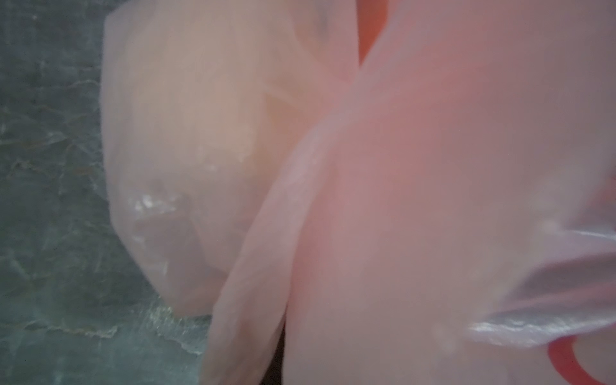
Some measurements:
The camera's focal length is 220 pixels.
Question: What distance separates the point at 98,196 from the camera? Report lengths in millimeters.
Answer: Roughly 102 mm from the viewpoint.

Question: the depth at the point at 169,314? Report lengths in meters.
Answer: I'd say 0.107 m.

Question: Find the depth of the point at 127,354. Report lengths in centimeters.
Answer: Maybe 10.3 cm.

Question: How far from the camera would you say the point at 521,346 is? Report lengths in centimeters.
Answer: The point at 521,346 sits about 11.5 cm away.

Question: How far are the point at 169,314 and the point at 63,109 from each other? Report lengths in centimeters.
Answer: Approximately 10.3 cm.

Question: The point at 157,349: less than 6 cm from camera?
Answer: Nope

